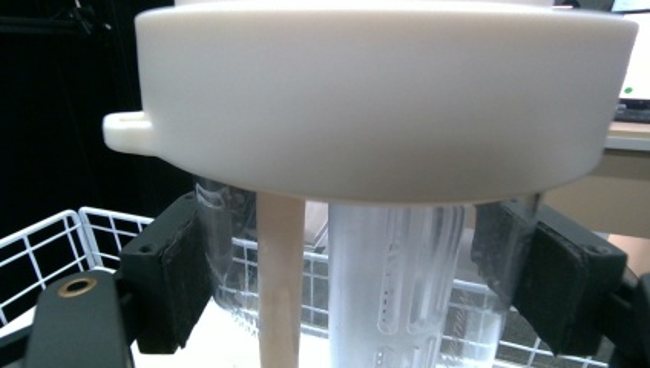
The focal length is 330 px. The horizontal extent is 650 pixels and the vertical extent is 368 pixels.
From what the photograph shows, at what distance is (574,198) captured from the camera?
4.194 ft

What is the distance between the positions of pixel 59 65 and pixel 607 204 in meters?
1.924

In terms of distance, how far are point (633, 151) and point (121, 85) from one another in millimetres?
1760

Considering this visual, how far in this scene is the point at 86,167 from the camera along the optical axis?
1.093 metres

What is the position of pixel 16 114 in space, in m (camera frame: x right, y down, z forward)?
(-0.836, -0.188, 0.898)

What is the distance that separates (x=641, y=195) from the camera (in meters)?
1.196

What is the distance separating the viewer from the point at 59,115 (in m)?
0.995

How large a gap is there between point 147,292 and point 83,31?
124.7 cm

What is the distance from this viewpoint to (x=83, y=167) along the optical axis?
1082 mm

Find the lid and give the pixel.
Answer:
(384, 98)

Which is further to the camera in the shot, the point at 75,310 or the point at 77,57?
the point at 77,57

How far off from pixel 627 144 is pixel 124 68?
172.4cm

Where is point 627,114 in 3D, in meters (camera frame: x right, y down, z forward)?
(1.242, -0.284, 1.356)

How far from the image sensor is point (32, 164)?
0.951 meters

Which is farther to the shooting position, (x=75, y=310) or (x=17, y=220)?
(x=17, y=220)

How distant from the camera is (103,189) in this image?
114.7 centimetres

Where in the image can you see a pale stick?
(279,276)

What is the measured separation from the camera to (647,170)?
1166 millimetres
